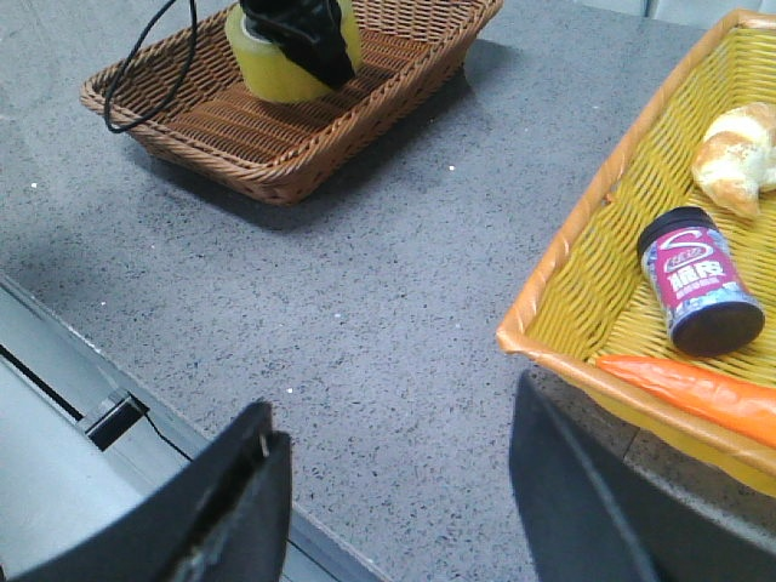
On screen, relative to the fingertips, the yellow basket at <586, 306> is higher.
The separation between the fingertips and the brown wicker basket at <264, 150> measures 0.437 m.
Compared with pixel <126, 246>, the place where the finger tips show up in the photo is lower.
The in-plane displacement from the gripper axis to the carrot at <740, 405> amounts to 0.168 m to the right and 0.090 m down.
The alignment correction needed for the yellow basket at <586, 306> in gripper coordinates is 0.112 m to the right and 0.066 m down.
